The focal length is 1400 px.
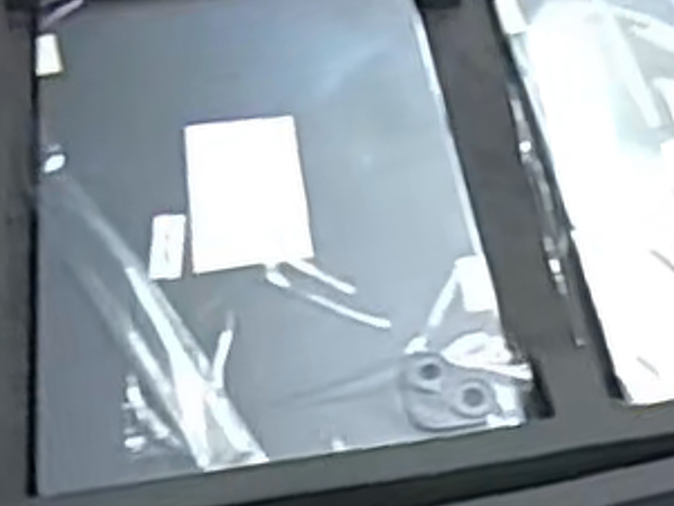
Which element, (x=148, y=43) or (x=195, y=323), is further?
(x=148, y=43)

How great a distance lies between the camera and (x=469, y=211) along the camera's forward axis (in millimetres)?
549

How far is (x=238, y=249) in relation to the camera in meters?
0.539

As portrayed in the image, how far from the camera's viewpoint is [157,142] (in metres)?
0.569

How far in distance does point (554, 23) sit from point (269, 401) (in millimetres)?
234

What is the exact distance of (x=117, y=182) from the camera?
558 mm

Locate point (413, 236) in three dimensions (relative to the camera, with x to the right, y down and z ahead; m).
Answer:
(0.030, -0.007, 0.543)

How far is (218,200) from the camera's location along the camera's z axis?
0.553 meters

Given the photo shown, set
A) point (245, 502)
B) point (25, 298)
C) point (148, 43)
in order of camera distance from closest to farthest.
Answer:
1. point (245, 502)
2. point (25, 298)
3. point (148, 43)

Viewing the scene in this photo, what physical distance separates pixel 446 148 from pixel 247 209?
0.086 meters

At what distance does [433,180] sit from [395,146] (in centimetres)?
2.4

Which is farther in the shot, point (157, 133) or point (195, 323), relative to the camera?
point (157, 133)

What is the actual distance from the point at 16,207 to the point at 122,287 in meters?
0.067

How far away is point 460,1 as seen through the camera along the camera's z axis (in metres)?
0.628

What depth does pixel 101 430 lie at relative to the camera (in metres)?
0.488

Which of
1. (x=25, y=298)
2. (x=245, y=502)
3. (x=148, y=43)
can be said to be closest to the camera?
(x=245, y=502)

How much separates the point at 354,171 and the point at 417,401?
113mm

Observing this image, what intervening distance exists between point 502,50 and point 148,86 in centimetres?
15.4

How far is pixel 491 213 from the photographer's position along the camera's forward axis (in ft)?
1.799

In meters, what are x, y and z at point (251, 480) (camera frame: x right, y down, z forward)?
(-0.028, 0.076, 0.480)

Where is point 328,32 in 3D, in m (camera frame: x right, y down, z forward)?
(-0.004, -0.097, 0.612)

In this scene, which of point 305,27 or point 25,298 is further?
point 305,27

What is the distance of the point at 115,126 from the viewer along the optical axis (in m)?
0.577
